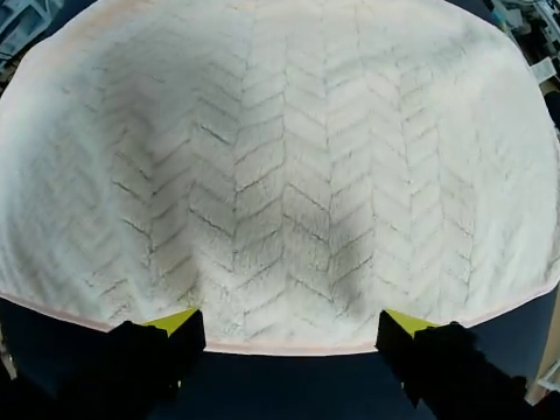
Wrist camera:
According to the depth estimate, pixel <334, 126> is 13.5 cm from the camera.
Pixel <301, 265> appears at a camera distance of 12.5 cm.
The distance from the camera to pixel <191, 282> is 12.3 cm.
